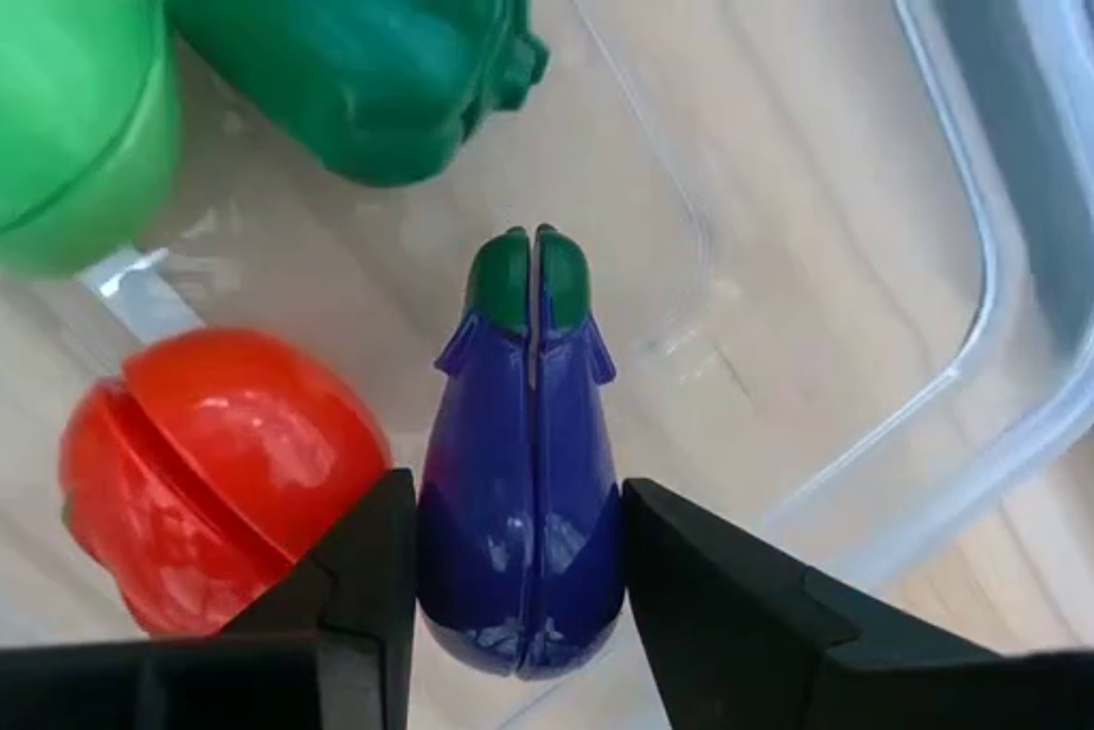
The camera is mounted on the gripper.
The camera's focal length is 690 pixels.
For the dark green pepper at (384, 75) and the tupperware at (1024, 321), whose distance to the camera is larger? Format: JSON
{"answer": "tupperware"}
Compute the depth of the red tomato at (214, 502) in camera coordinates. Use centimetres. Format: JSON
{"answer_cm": 9.9}
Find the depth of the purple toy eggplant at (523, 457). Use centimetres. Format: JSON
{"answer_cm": 9.6}
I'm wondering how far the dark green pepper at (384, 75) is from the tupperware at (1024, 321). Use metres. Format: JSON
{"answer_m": 0.184}
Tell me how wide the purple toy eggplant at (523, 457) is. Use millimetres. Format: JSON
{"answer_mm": 27}
